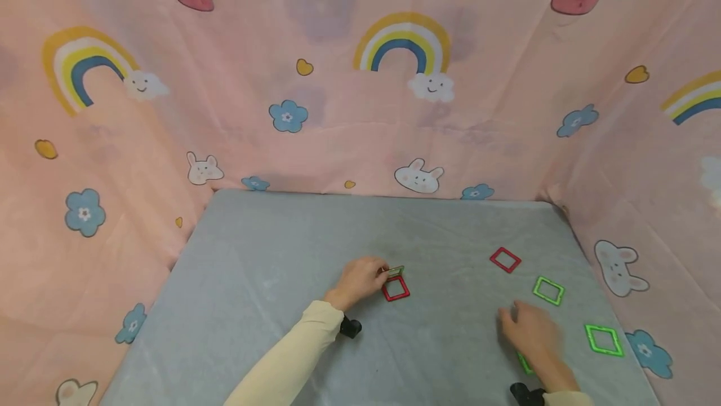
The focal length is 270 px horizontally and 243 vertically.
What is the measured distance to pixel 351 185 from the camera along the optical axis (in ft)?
2.57

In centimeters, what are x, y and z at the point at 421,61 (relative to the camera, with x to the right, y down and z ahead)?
(13.4, -29.6, 51.4)

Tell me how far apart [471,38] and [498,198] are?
47.0 centimetres

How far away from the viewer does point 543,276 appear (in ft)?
2.07

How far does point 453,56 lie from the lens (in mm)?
507

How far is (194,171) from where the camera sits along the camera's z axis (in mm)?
750

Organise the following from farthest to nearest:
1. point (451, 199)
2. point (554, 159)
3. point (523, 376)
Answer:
point (451, 199) > point (554, 159) > point (523, 376)

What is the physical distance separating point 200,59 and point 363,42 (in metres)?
0.33

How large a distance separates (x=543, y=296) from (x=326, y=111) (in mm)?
664

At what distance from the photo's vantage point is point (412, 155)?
0.70m

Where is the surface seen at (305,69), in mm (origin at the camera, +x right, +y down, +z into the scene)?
(-88, -292, 539)

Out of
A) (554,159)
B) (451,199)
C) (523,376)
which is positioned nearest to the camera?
(523,376)

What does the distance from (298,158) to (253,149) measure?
11.5 centimetres

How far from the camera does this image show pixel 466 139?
64.4cm

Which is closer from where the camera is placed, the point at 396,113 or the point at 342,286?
the point at 342,286

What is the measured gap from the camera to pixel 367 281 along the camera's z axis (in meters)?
0.52

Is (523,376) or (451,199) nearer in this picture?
(523,376)

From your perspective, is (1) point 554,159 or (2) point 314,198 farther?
(2) point 314,198

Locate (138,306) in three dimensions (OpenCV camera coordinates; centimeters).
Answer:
(-44.7, 24.1, 57.4)

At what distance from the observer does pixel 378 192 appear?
0.79 metres

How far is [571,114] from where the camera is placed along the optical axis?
0.56 metres

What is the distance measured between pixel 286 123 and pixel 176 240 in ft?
1.43

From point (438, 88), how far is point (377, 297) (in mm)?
513
